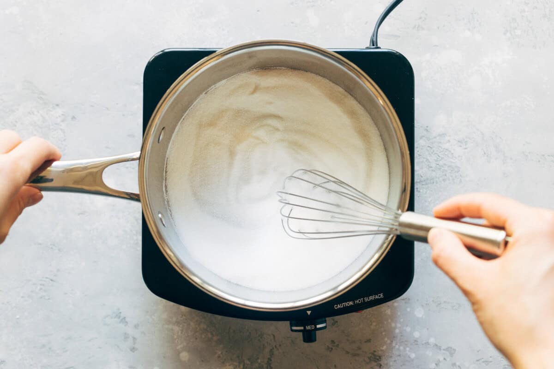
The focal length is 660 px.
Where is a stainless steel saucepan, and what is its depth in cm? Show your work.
Pixel: (166, 129)
Edges: (36, 187), (405, 143)
Apparent span = sqrt((405 - 36)^2 + (187 - 143)^2) = 372 px
Real span: about 28.4 cm
Depth = focal length * real span / apparent span = 660 * 28.4 / 372 = 50.4 cm
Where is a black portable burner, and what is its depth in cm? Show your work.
Pixel: (346, 302)
Edges: (229, 316), (377, 48)
Apparent span = sqrt((377 - 229)^2 + (316 - 48)^2) = 306 px
Real span: about 25.3 cm
Depth = focal length * real span / apparent span = 660 * 25.3 / 306 = 54.6 cm
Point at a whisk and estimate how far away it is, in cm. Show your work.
Pixel: (366, 216)
Edges: (277, 194), (504, 244)
Apparent span = sqrt((504 - 277)^2 + (244 - 194)^2) = 232 px
Real span: about 18.8 cm
Depth = focal length * real span / apparent span = 660 * 18.8 / 232 = 53.5 cm
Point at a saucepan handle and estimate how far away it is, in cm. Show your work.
Pixel: (83, 176)
Edges: (27, 184), (139, 157)
Apparent span = sqrt((139 - 27)^2 + (184 - 157)^2) = 115 px
Real span: about 8.4 cm
Depth = focal length * real span / apparent span = 660 * 8.4 / 115 = 48.2 cm
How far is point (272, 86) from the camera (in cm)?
53.7
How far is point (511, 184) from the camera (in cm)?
60.8
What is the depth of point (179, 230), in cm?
53.8
